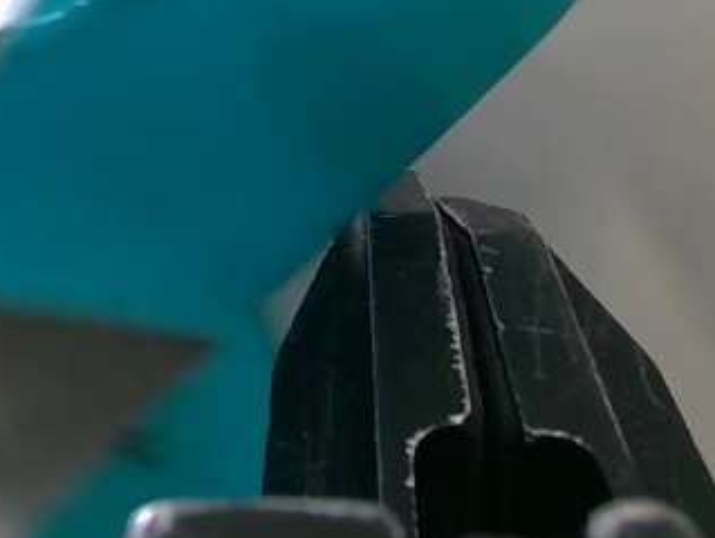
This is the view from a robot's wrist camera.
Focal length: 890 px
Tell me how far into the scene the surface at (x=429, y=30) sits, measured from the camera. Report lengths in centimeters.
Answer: 7.1 centimeters
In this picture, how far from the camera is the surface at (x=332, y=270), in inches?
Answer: 3.0 inches
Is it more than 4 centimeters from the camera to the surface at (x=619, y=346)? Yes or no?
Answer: Yes
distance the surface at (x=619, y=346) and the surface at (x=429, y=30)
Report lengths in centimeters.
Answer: 2.9 centimeters
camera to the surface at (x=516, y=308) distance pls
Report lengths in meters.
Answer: 0.070 meters
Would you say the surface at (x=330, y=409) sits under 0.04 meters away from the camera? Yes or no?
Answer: No
